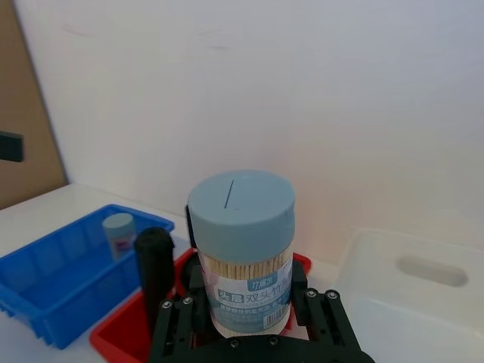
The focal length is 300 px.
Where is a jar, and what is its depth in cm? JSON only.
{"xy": [243, 249], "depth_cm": 11.6}
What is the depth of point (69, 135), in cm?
80.4
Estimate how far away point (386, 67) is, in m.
0.373
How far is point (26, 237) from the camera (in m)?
0.629
